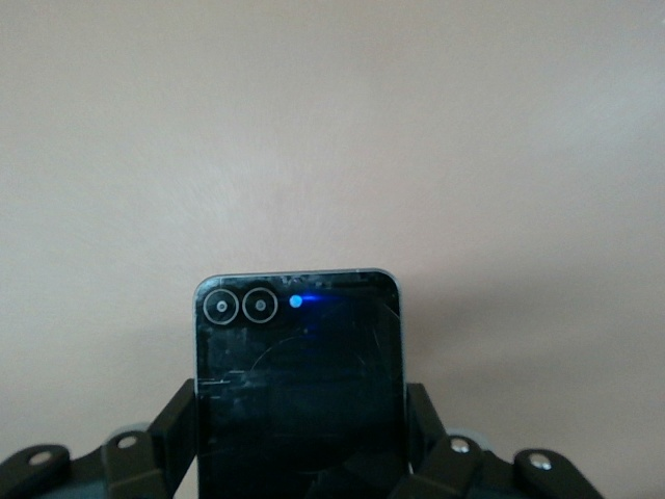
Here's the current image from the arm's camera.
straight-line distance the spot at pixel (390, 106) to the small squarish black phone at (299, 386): 17 cm.
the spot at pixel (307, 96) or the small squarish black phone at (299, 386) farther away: The spot at pixel (307, 96).
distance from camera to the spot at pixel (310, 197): 24 cm.
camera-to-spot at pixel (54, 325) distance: 23 cm.
